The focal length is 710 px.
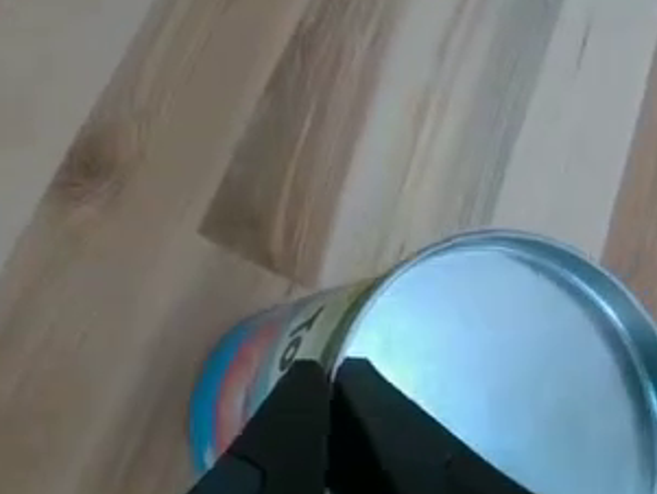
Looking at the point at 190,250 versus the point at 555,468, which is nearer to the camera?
the point at 555,468

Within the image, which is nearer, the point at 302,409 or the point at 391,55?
the point at 302,409

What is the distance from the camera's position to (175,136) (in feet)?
0.695

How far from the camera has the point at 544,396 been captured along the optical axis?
0.136 meters

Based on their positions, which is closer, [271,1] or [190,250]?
[190,250]

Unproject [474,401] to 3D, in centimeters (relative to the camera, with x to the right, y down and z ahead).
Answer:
(2.6, 2.8, 13.0)

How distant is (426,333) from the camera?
129mm

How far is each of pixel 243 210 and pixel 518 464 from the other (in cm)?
11.4

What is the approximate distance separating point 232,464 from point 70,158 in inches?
6.00

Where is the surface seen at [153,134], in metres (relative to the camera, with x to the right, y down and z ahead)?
(-0.053, -0.034, 0.210)

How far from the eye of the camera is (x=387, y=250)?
228mm

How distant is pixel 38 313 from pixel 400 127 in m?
0.130

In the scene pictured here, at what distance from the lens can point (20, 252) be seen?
0.614ft

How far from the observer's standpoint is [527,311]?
138 millimetres

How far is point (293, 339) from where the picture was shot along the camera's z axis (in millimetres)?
143

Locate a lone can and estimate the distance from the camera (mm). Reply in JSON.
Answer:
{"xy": [505, 401], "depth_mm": 133}

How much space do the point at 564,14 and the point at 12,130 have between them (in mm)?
204

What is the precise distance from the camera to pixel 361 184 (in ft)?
0.756
